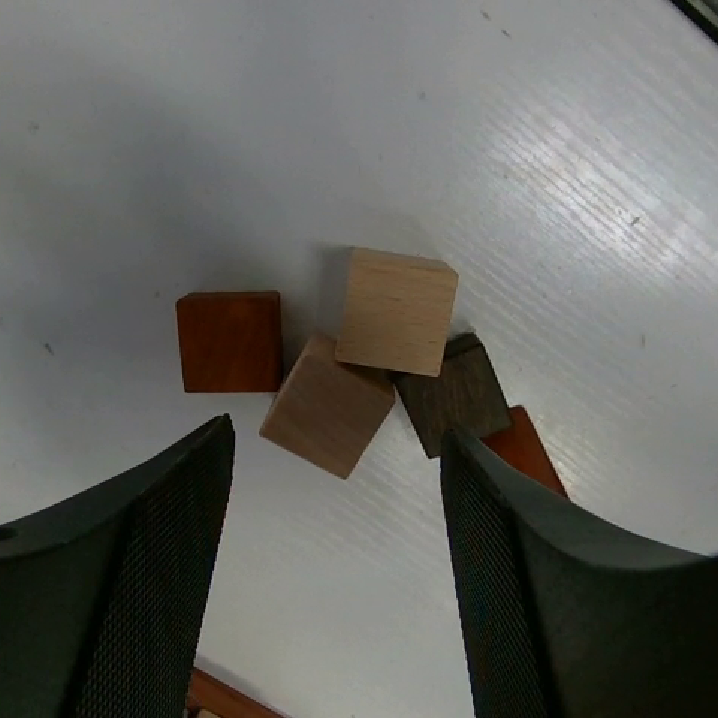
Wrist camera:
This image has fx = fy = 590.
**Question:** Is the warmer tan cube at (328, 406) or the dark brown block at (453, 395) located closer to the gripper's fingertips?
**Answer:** The warmer tan cube.

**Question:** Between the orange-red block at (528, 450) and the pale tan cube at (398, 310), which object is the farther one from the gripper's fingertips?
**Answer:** The orange-red block.

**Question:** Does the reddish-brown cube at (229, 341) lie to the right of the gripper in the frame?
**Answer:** Nope.

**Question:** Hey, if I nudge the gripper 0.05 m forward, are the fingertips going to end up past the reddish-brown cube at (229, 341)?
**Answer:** Yep.

